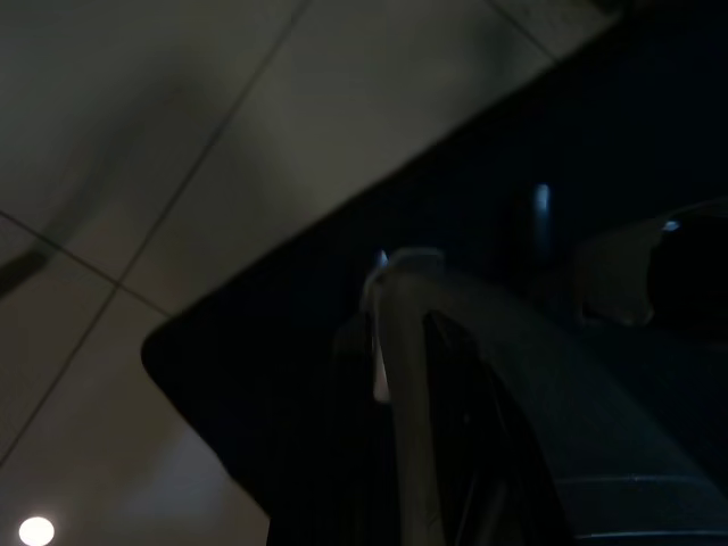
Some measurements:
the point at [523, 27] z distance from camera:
641 millimeters
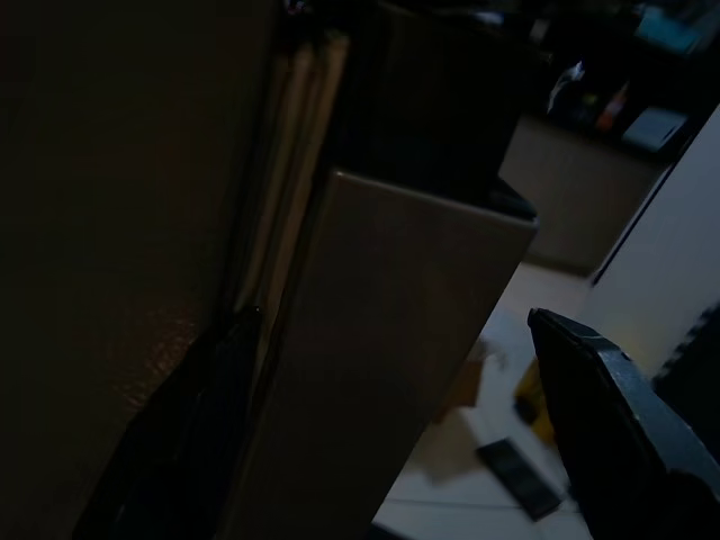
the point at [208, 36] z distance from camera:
72 millimeters
